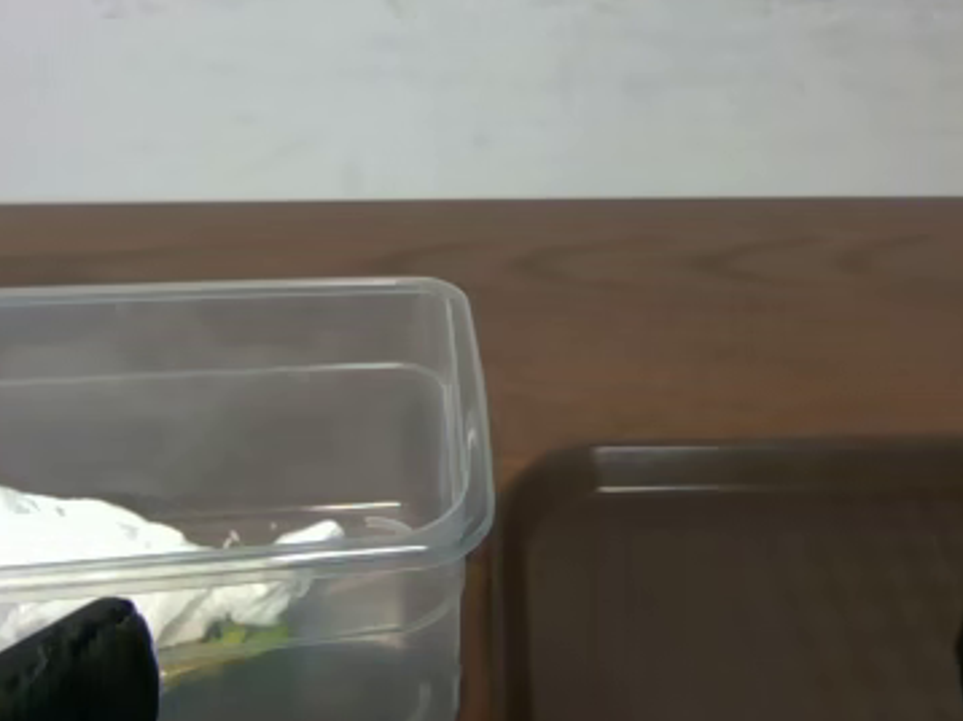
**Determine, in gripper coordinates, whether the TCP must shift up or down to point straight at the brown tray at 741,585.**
down

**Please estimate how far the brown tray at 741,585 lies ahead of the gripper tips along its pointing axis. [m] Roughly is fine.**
0.18

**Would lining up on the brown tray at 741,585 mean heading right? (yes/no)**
Yes

